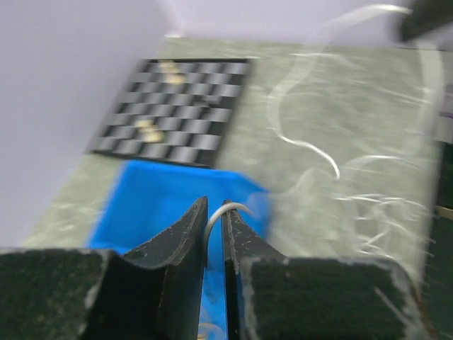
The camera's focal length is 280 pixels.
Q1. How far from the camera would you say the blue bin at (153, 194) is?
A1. 52.4 cm

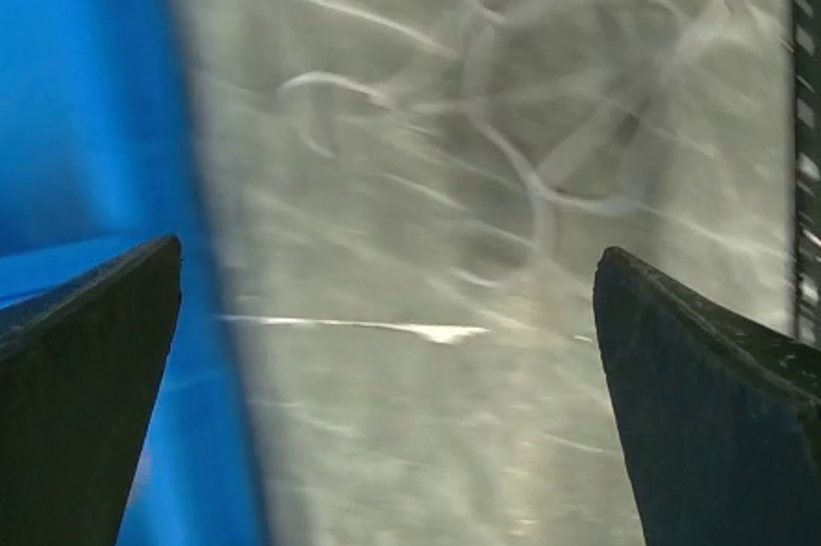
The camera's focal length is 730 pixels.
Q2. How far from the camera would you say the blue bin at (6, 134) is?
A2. 32.1 cm

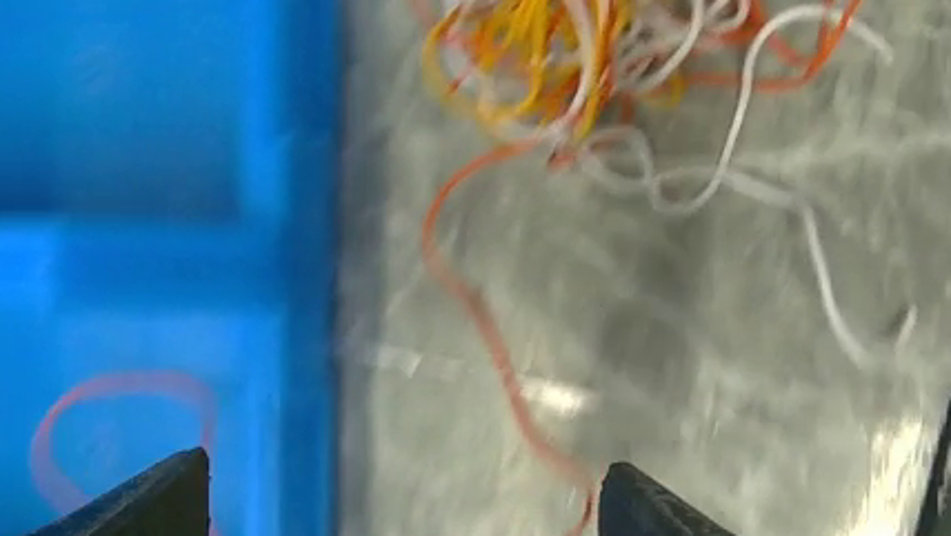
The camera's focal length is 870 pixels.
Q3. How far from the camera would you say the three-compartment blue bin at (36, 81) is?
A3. 34.9 cm

